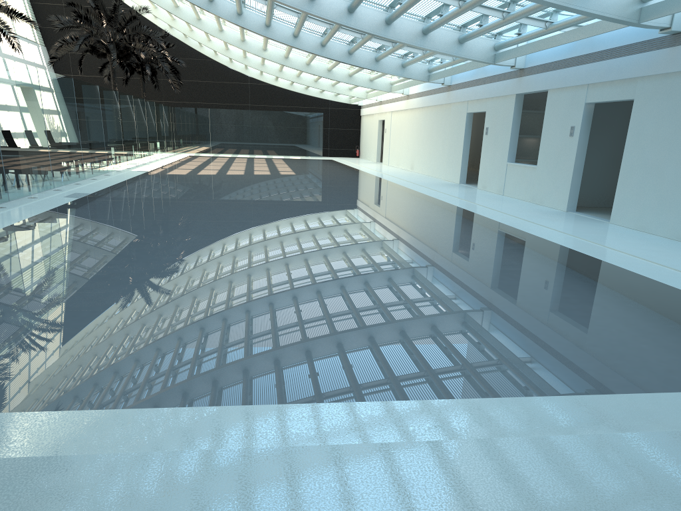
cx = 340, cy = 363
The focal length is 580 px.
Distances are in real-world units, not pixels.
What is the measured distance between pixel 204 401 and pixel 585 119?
12151 mm

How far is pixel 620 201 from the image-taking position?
36.7ft

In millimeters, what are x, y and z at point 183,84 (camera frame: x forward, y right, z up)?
(36022, -9771, 17343)

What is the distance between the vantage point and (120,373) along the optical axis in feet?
12.6

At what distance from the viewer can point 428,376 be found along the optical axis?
3973mm

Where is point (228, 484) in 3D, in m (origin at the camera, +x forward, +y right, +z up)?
(2.61, -0.51, -0.54)

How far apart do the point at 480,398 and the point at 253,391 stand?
1.44 m

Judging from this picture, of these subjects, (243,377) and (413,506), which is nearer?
(413,506)

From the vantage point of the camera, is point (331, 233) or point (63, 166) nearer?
point (331, 233)

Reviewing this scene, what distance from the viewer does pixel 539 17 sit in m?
11.9

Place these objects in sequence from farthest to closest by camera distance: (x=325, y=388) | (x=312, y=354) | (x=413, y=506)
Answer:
1. (x=312, y=354)
2. (x=325, y=388)
3. (x=413, y=506)

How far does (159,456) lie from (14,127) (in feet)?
39.6

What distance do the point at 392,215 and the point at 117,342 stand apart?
8440mm

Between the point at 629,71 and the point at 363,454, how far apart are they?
1119 centimetres

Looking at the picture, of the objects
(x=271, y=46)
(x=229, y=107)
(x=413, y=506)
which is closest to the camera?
(x=413, y=506)

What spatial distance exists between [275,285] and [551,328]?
111 inches

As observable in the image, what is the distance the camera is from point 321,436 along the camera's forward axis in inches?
122

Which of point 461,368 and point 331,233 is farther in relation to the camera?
point 331,233

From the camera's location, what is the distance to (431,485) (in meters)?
2.66

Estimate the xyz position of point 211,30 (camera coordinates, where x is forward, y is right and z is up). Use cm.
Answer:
(2424, -541, 1389)

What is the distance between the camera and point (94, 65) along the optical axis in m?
35.0

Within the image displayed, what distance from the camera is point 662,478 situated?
9.11 ft

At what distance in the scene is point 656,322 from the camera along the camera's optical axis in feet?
17.6
